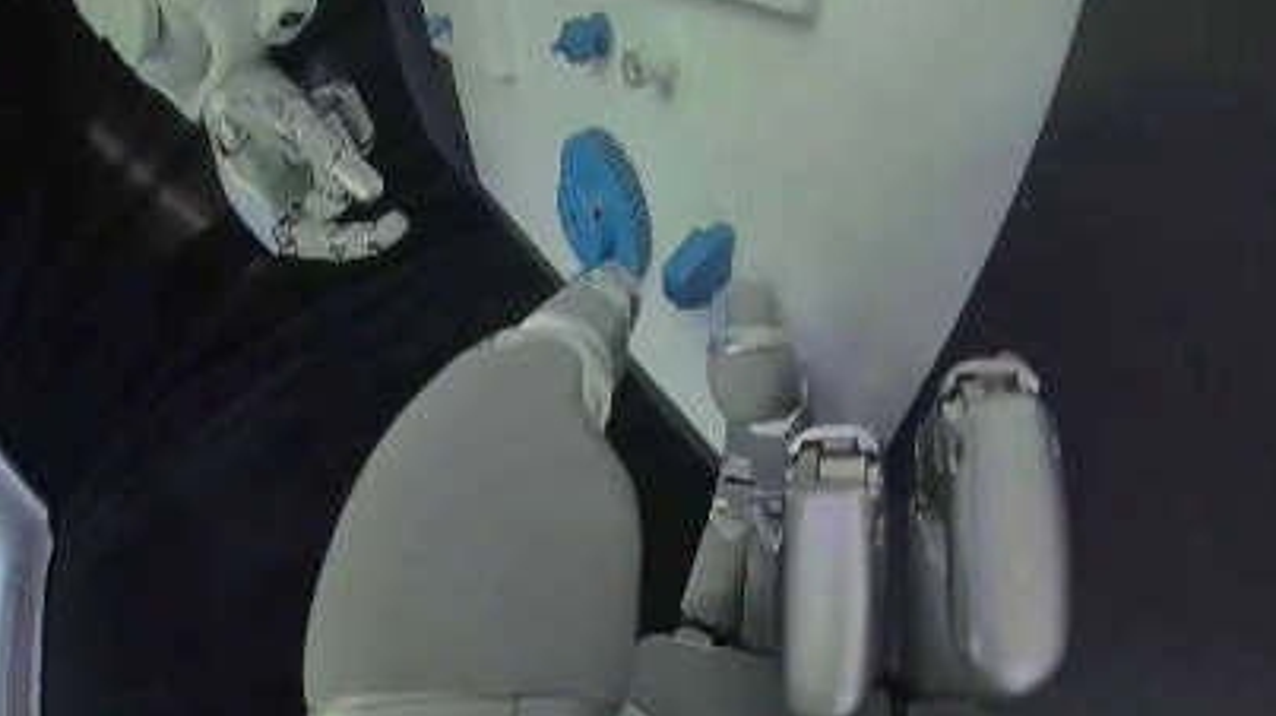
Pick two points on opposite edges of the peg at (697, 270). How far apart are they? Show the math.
Real span ≈ 3.2 cm
Endpoints: (669, 299), (732, 236)
Span in pixels = √((732 - 669)² + (299 - 236)²) = 89 px
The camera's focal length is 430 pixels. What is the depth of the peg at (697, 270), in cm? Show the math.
Distance from the camera = focal length × real span / span in pixels = 430 × 3.2 / 89 = 15.5 cm
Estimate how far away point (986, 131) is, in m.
0.07
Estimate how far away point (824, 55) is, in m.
0.10
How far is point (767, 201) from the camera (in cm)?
14.1
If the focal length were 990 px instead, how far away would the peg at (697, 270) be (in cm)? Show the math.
Distance from the camera = focal length × real span / span in pixels = 990 × 3.2 / 89 = 35.6 cm
